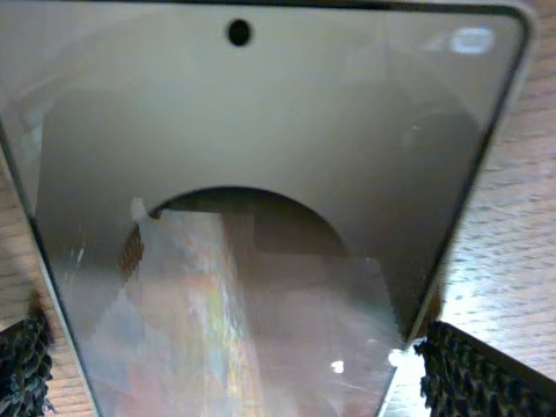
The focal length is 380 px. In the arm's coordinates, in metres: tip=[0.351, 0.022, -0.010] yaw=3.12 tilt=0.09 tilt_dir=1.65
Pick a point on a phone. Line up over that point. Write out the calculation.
Phone: pixel (242, 139)
Spot straight below the gripper: (243, 338)
Gap right in the picture ≈ 0.000 m
Gap up in the picture ≈ 0.054 m
Picture right, in the arm's axes = (cos(yaw), sin(yaw)) = (cos(3.12), sin(3.12)) = (-1.000, 0.022)
Picture up, in the arm's axes = (-sin(yaw), cos(yaw)) = (-0.022, -1.000)
Move = gap right · picture right + gap up · picture up = 0.000 · (-1.000, 0.022) + 0.054 · (-0.022, -1.000) = (-0.001, -0.054) m
Target = tip + move = (0.351, 0.022) + (-0.001, -0.054) = (0.350, -0.032) m
Length of the move = √((-0.001)² + (-0.054)²) = 0.054 m
Lined up before moving (within 0.02 m)? 0.054 ≥ 0.02, so no
